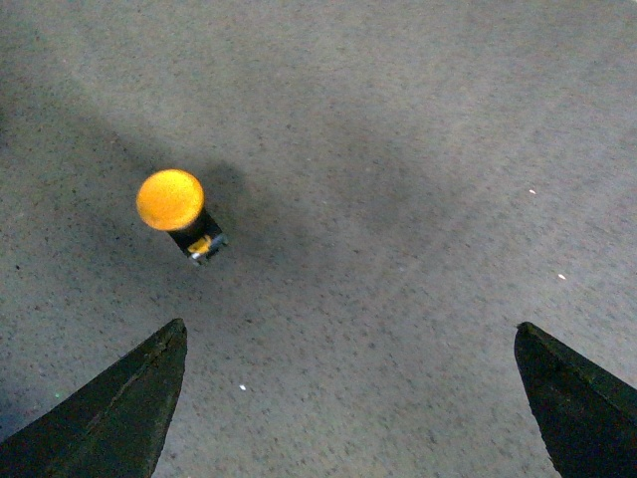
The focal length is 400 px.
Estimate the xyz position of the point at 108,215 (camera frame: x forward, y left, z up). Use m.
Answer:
(0.300, 0.160, 0.021)

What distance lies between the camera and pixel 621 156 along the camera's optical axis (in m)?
0.324

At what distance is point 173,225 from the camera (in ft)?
0.716

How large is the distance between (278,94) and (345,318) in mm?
196

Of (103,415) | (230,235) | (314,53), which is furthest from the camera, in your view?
(314,53)

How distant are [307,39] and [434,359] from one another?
29.2cm

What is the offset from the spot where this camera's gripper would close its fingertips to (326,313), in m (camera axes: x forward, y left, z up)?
(0.174, 0.002, -0.025)

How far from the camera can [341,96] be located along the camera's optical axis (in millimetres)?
336

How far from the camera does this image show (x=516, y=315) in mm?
276

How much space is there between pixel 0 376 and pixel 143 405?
265 mm

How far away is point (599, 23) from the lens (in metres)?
0.374

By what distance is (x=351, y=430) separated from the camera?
25.0cm

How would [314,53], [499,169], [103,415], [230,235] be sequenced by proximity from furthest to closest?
[314,53] > [499,169] > [230,235] > [103,415]

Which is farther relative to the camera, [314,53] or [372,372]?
[314,53]

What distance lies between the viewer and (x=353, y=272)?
0.284 meters

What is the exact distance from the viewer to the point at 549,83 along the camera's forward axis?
0.348 m

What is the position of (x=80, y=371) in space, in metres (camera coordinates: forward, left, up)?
(0.263, 0.160, -0.086)

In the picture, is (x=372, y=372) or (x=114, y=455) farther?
(x=372, y=372)

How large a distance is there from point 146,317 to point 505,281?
0.255m

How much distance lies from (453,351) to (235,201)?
0.189 m

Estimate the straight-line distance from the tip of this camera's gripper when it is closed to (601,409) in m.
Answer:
0.053

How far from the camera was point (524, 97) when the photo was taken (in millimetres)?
341

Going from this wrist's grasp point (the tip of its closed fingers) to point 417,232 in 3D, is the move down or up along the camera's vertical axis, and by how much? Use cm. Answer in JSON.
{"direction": "up", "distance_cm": 3.1}

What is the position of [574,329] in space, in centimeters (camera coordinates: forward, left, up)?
(27.3, -17.8, -5.9)

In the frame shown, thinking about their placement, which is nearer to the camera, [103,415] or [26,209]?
[103,415]

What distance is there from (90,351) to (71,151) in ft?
0.536

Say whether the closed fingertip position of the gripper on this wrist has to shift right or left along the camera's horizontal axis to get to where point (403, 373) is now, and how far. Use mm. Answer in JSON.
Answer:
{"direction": "right", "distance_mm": 48}
